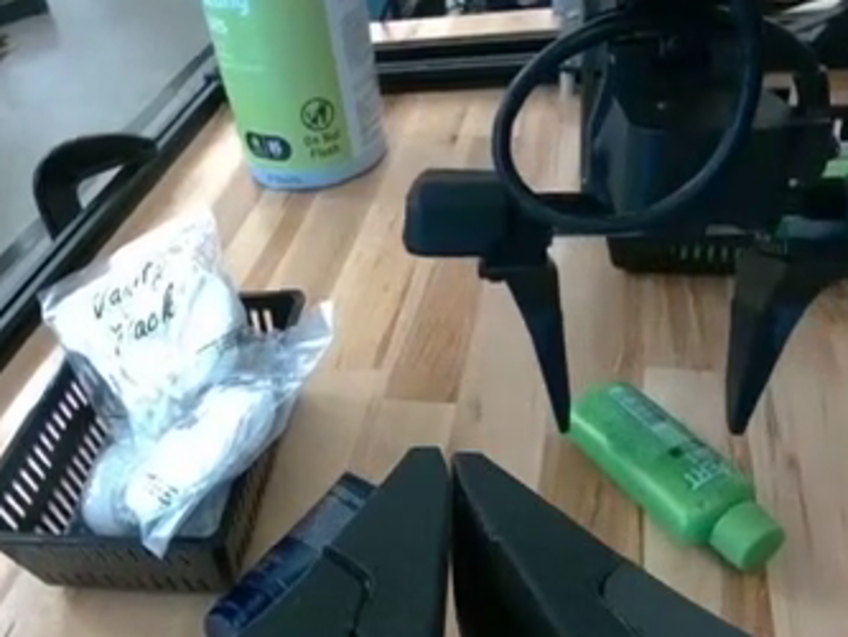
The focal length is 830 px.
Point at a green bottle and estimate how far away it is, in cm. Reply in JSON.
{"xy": [658, 462], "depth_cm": 33.3}
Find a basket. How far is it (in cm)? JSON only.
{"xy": [24, 513], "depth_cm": 35.8}
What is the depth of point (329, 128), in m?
0.585
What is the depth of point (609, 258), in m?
0.472
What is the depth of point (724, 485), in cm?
31.9
